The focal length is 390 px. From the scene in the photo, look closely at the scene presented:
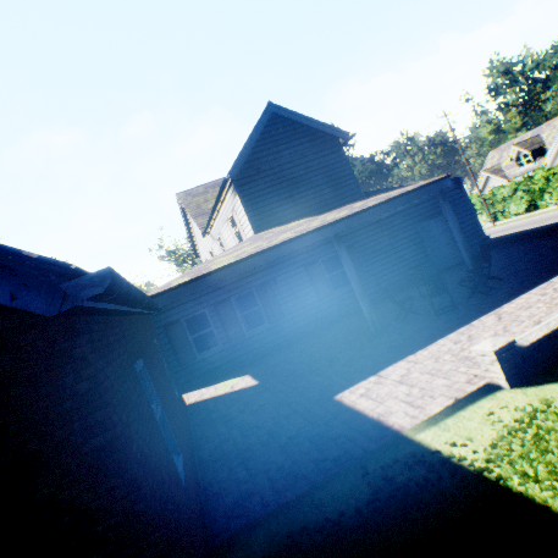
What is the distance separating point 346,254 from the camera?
37.4ft

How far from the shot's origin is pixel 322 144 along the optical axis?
55.0 feet

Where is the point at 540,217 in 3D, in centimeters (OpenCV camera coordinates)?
(2054, -487, 3149)

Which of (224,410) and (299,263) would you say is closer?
(224,410)

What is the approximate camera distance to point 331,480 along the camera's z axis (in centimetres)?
537

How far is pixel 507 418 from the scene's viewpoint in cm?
532

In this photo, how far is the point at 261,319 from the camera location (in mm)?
15727

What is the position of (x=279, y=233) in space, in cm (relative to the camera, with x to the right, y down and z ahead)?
(-2, -149, 1269)

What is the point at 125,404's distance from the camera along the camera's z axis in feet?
11.2

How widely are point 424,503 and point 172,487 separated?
8.57 feet

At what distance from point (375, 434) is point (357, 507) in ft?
4.93

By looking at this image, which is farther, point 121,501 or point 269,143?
point 269,143

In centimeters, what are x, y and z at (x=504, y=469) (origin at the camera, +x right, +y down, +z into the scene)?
(240, 202, 434)

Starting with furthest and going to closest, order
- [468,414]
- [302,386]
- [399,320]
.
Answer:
[399,320] → [302,386] → [468,414]

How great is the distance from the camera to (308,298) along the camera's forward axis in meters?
16.0

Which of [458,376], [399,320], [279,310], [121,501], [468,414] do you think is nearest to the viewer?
[121,501]

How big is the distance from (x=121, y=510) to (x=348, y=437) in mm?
4115

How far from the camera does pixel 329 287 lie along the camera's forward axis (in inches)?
639

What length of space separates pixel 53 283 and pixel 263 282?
13239 mm

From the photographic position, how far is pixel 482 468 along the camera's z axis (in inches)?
177

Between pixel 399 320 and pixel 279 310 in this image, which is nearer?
pixel 399 320

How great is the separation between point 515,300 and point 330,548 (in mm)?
7515

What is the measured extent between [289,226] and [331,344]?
4.32 meters
